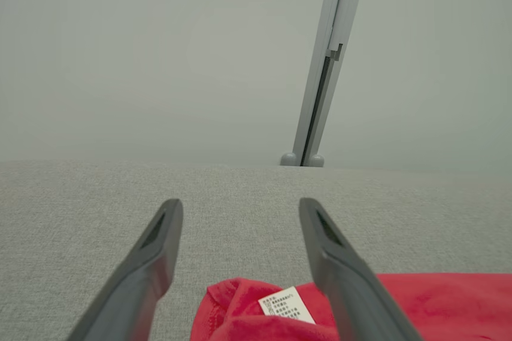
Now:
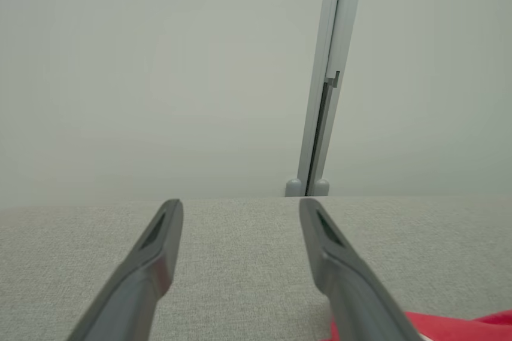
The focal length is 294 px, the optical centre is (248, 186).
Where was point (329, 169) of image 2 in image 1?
[325, 144]
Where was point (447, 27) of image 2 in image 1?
[454, 4]
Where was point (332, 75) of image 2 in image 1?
[334, 48]
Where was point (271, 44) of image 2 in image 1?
[274, 10]
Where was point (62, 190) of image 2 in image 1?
[56, 151]
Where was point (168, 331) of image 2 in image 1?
hidden
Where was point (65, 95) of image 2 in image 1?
[61, 52]
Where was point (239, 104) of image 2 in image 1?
[238, 72]
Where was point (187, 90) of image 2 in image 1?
[185, 54]
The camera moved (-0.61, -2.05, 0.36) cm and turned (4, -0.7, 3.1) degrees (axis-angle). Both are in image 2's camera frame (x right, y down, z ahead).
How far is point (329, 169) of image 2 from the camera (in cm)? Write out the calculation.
Same point in image 1: (325, 144)
Lens distortion: small
Corrected for the turn = (325, 144) rotated by (-4, 0.7, -3.1) degrees = (326, 160)
Shift in y = 160 - 169 = -9 px, too small to triangulate
Depth by eye ≈ 76.9 cm
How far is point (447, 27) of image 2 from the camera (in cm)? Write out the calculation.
Same point in image 1: (454, 4)
Lens distortion: too large to triangulate
Depth by eye ≈ 62.4 cm
